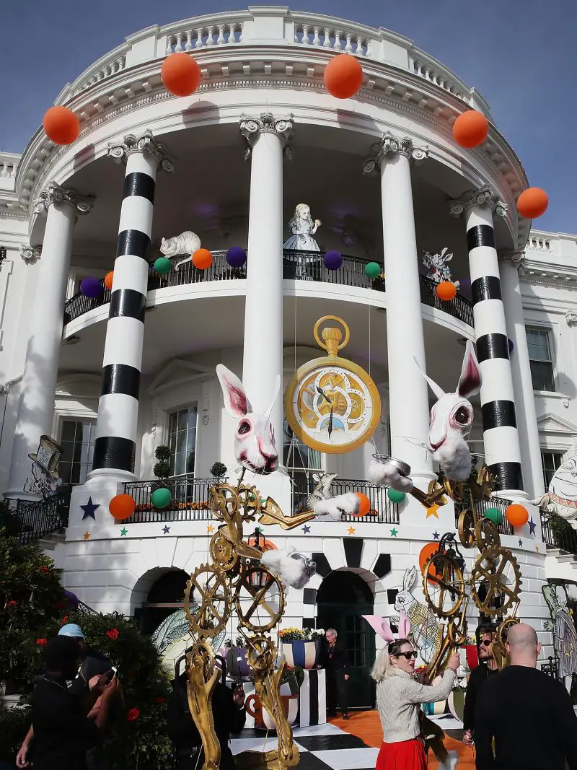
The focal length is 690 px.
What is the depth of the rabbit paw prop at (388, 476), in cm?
547.7
